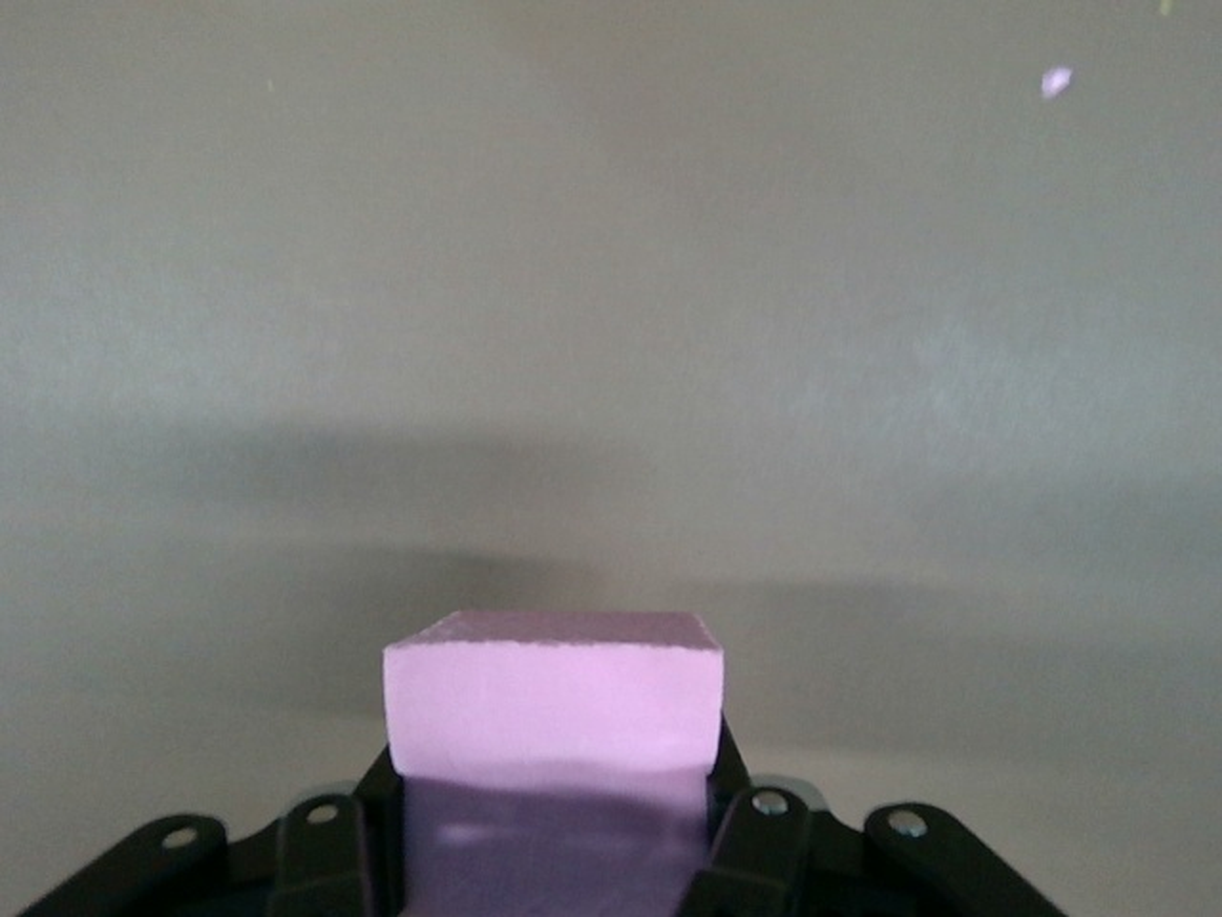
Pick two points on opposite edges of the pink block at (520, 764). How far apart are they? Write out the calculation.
Actual size ≈ 5.3 cm
Edge pixels: (396, 764), (711, 764)
Apparent size = 711 - 396 = 315 px
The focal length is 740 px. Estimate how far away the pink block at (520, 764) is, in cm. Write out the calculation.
Depth = focal length × actual size / apparent size = 740 × 5.3 / 315 = 12.5 cm
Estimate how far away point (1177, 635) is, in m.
0.278
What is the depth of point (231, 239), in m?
0.289
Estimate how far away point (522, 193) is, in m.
0.284
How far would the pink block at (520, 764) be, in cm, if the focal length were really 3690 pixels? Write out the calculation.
Depth = focal length × actual size / apparent size = 3690 × 5.3 / 315 = 62.1 cm
